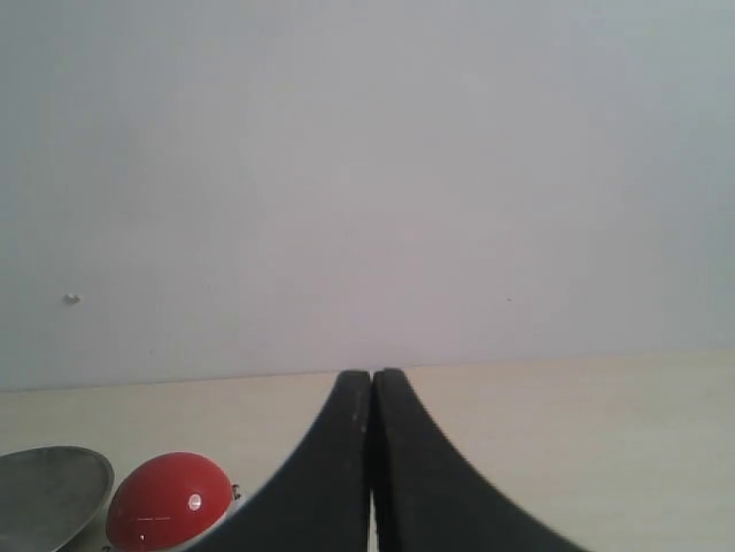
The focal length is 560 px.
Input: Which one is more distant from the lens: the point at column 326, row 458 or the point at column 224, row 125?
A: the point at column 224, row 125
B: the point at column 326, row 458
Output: A
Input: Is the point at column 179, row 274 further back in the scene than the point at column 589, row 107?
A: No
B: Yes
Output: B
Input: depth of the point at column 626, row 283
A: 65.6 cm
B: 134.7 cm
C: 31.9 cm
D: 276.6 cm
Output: A
